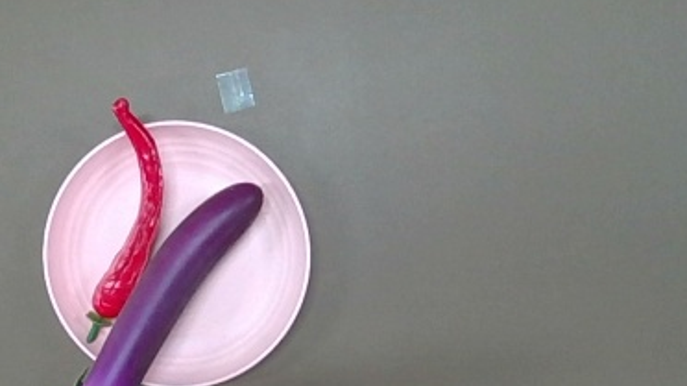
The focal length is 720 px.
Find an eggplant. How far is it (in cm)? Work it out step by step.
Location: (213, 228)
Opposite edges: (123, 311), (164, 339)
Size in pixels = √((164 − 123)² + (339 − 311)²) = 50 px
Actual size ≈ 3.5 cm
Depth = focal length × actual size / size in pixels = 720 × 3.5 / 50 = 50.4 cm
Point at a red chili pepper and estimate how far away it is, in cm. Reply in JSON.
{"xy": [111, 294], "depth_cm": 52.8}
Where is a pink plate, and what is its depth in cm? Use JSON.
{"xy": [239, 316], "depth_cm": 53.6}
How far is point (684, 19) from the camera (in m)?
0.519
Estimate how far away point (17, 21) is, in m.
0.545
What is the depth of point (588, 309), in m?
0.534
